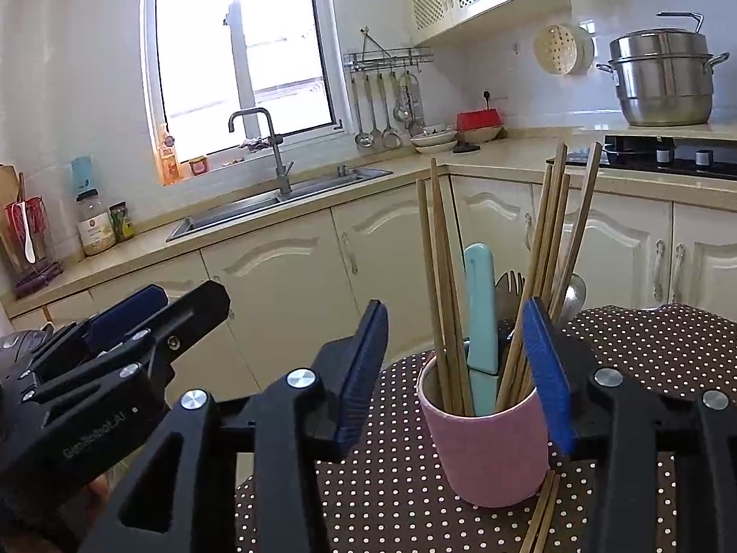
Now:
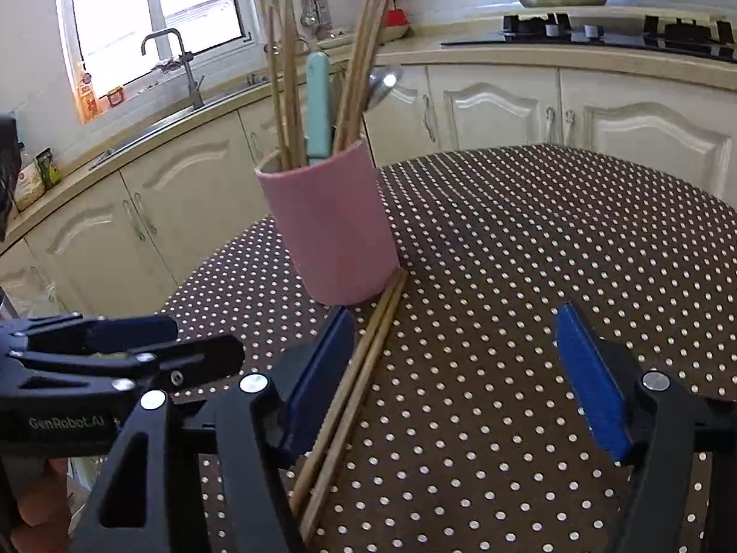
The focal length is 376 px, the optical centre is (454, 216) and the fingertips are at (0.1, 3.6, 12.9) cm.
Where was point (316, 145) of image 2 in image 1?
[482, 358]
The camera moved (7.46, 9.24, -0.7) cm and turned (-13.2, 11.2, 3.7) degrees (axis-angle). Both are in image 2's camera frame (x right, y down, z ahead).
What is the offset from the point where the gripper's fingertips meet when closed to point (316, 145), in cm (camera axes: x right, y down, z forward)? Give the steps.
Match in image 1: (482, 358)
Lens distortion: too large to triangulate
Estimated depth ≈ 26.7 cm
Right of the camera ≈ -10.5 cm
Down from the camera ≈ -5.4 cm
Offset = (right, down, depth) − fingertips = (-10.5, -5.4, 26.7) − (0.1, 3.6, 12.9) = (-10.6, -9.0, 13.8) cm
Between the fingers? no
